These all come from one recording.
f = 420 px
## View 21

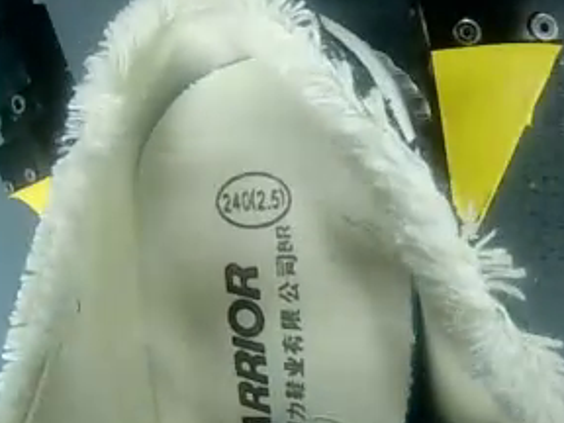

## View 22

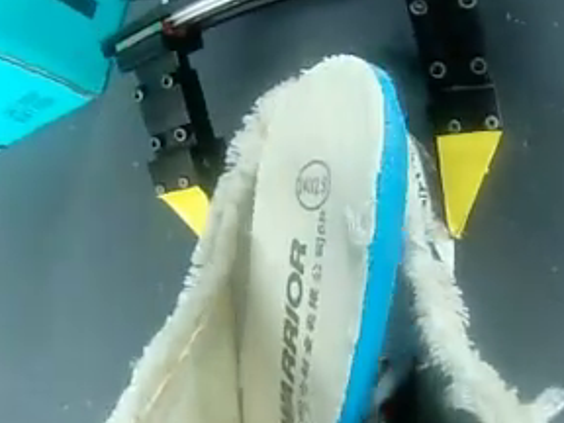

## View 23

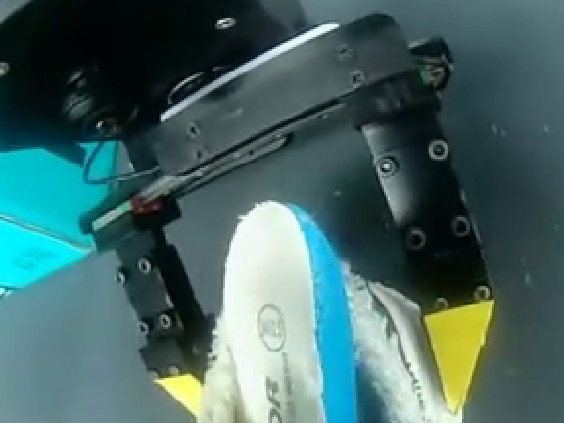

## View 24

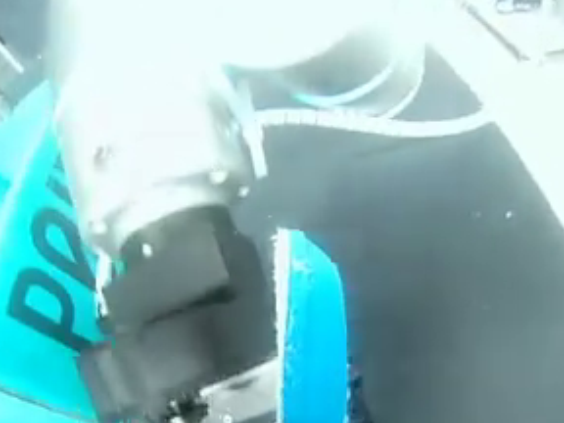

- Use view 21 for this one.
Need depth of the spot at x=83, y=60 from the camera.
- 13.0 cm
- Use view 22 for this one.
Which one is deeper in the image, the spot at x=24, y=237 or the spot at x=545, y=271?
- The spot at x=24, y=237
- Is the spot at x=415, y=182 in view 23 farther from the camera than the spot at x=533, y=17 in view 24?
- Nope
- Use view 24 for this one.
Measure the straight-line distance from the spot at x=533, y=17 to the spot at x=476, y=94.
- 160.5 cm
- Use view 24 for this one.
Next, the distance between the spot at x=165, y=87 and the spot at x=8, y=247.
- 17.3 cm
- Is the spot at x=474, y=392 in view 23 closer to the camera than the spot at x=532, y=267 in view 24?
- Yep
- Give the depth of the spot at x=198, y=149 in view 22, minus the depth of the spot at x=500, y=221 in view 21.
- 6.1 cm
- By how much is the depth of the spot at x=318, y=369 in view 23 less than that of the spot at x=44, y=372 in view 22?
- 14.4 cm
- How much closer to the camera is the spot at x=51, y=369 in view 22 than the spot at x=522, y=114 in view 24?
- 100.2 cm
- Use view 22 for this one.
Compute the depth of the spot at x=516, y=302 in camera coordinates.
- 13.2 cm
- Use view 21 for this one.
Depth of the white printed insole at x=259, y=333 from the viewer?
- 8.6 cm
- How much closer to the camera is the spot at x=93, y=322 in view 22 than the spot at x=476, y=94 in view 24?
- 13.5 cm
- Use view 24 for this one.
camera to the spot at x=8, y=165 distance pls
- 53.0 cm
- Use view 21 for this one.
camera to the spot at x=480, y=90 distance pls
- 5.5 cm
